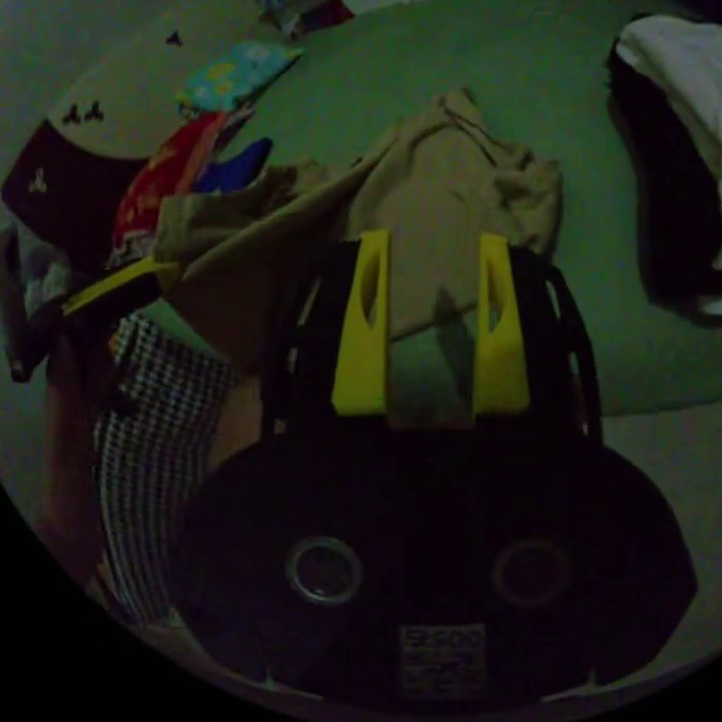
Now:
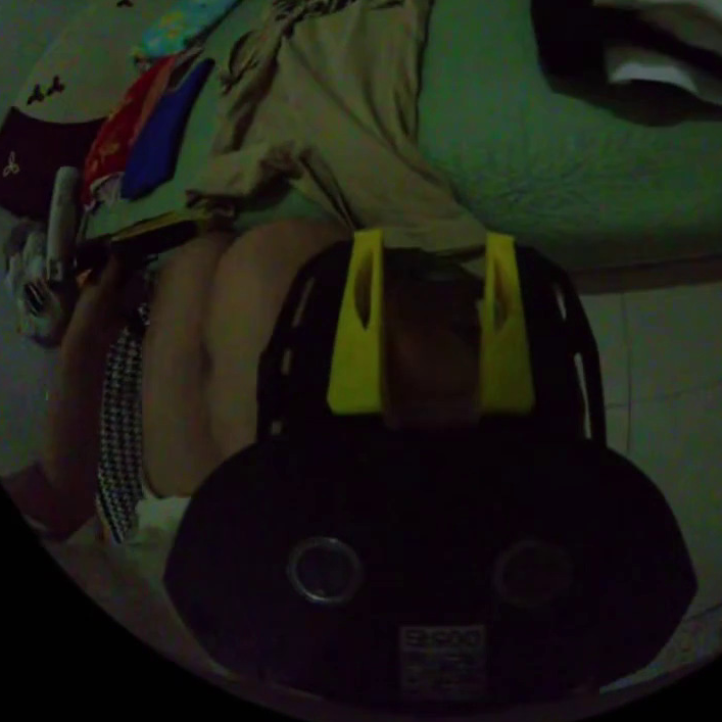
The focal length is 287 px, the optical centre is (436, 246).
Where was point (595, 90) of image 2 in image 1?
[686, 306]
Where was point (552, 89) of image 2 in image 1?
[652, 304]
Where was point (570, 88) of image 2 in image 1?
[666, 303]
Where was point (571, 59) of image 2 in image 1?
[679, 294]
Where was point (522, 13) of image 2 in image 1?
[624, 197]
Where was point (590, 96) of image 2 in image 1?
[681, 312]
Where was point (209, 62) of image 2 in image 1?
[265, 144]
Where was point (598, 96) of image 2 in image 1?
[688, 312]
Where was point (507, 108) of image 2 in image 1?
[612, 322]
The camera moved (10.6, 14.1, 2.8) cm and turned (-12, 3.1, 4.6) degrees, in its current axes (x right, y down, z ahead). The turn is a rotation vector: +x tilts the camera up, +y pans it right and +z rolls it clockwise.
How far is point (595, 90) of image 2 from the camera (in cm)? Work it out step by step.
In image 1: (686, 306)
Lens distortion: too large to triangulate
Depth ≈ 23.0 cm
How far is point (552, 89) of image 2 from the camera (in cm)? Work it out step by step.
In image 1: (652, 304)
Lens distortion: too large to triangulate
Depth ≈ 24.4 cm
